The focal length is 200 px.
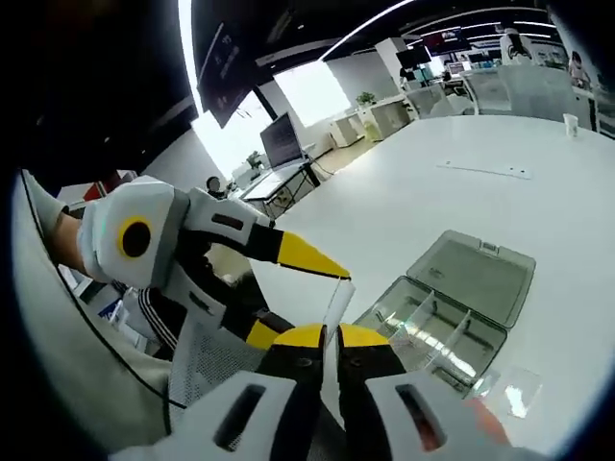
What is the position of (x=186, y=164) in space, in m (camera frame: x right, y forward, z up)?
(-2.914, 3.467, 1.481)

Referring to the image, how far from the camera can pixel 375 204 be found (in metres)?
0.515

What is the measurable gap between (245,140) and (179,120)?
5.541ft

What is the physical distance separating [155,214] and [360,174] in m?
0.712

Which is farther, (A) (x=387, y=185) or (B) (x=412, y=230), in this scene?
(A) (x=387, y=185)

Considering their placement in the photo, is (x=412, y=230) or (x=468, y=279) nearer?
(x=468, y=279)

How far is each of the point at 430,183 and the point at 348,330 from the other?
0.469 meters

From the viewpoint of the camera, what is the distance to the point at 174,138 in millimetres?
3158

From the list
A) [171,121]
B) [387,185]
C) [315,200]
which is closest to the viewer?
[387,185]

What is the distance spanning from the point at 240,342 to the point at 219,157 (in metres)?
4.360

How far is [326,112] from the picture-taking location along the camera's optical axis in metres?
4.336

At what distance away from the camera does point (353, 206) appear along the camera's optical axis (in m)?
0.563

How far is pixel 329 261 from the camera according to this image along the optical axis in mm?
124

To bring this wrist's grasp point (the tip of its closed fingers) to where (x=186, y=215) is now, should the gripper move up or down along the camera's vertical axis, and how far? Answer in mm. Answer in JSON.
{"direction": "up", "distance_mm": 69}

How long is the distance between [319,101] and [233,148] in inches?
91.78

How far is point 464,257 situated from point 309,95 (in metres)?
5.089

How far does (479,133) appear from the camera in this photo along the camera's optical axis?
520 millimetres

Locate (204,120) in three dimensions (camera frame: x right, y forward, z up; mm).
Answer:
(-2520, 3285, 2411)

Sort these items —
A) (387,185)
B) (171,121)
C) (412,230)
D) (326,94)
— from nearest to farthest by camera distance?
(412,230) < (387,185) < (171,121) < (326,94)

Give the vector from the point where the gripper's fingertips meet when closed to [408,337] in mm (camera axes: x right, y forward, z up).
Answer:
(95, 82, -73)

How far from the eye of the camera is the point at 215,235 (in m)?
0.128

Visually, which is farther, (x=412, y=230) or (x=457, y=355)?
(x=412, y=230)

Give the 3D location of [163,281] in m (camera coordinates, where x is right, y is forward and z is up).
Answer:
(-0.121, 0.116, -0.037)

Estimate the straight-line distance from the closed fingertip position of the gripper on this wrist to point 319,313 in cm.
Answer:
22.0

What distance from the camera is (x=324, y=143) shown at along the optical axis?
15.136 feet

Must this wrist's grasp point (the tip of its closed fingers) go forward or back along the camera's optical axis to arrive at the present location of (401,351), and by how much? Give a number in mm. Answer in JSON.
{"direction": "forward", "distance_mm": 82}

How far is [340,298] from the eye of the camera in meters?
0.119
